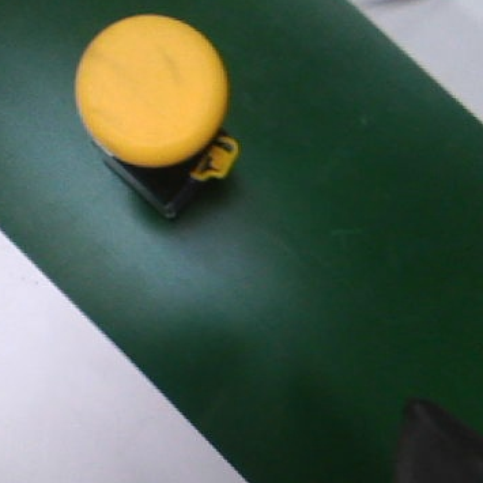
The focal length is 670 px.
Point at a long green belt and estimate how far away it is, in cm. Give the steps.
Position in the image: (380, 260)
Endpoints: (96, 320), (383, 37)
Span in pixels = √((383 − 96)² + (320 − 37)²) = 403 px
True span ≈ 14.4 cm
Distance from the camera = focal length × true span / span in pixels = 670 × 14.4 / 403 = 23.9 cm
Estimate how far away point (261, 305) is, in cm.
23.2
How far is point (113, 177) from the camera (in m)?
0.238
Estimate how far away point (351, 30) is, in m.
0.243
